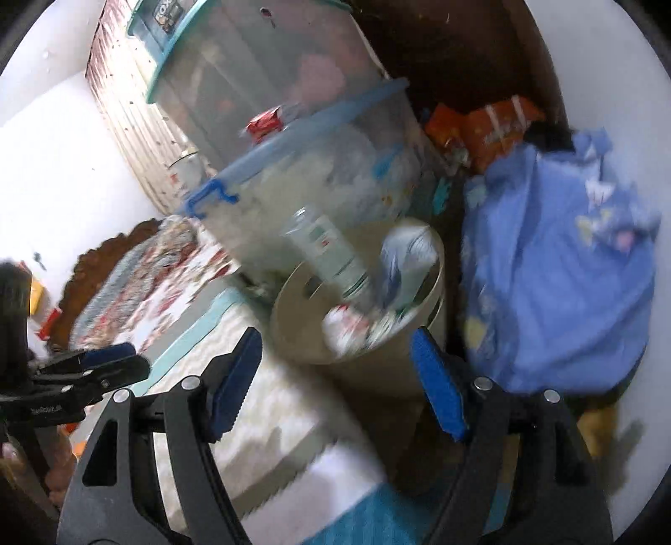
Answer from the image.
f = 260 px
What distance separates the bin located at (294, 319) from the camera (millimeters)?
Approximately 343mm.
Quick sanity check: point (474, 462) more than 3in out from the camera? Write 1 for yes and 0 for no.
0
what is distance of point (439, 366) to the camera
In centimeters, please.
Approximately 8.5cm.
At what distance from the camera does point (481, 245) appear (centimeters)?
Approximately 41.6cm.
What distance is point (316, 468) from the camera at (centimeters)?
Approximately 13.2cm.
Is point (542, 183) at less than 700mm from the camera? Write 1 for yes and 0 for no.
1
